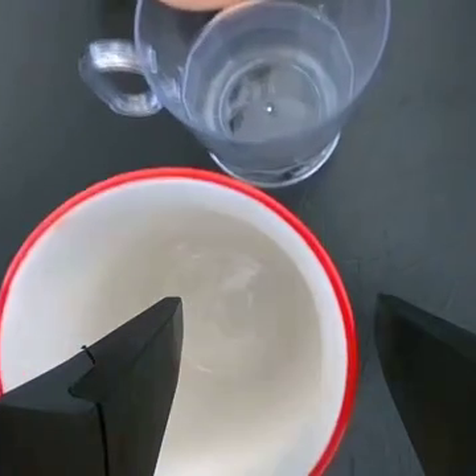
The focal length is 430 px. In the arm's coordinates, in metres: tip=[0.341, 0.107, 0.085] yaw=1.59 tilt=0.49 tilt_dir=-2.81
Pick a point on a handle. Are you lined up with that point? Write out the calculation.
Handle: at (109, 57)
Spot straight below the gripper: (290, 299)
Error right in the picture ≈ -0.052 m
Error up in the picture ≈ 0.076 m
Picture right, in the arm's axes = (cos(yaw), sin(yaw)) = (cos(1.59), sin(1.59)) = (-0.019, 1.000)
Picture up, in the arm's axes = (-sin(yaw), cos(yaw)) = (-1.000, -0.019)
Move = error right · picture right + error up · picture up = -0.052 · (-0.019, 1.000) + 0.076 · (-1.000, -0.019) = (-0.075, -0.053) m
Goal = tip + move = (0.341, 0.107) + (-0.075, -0.053) = (0.266, 0.054) m
Distance to move = √((-0.075)² + (-0.053)²) = 0.092 m
Lined up (within 0.02 m)? 0.092 ≥ 0.02, so no
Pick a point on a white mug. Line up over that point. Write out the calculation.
White mug: at (171, 232)
Spot straight below the gripper: (290, 299)
Error right in the picture ≈ -0.030 m
Error up in the picture ≈ 0.022 m
Picture right, in the arm's axes = (cos(yaw), sin(yaw)) = (cos(1.59), sin(1.59)) = (-0.019, 1.000)
Picture up, in the arm's axes = (-sin(yaw), cos(yaw)) = (-1.000, -0.019)
Move = error right · picture right + error up · picture up = -0.030 · (-0.019, 1.000) + 0.022 · (-1.000, -0.019) = (-0.021, -0.030) m
Goal = tip + move = (0.341, 0.107) + (-0.021, -0.030) = (0.320, 0.077) m
Distance to move = √((-0.021)² + (-0.030)²) = 0.037 m
Lined up before moving (within 0.02 m)? 0.037 ≥ 0.02, so no
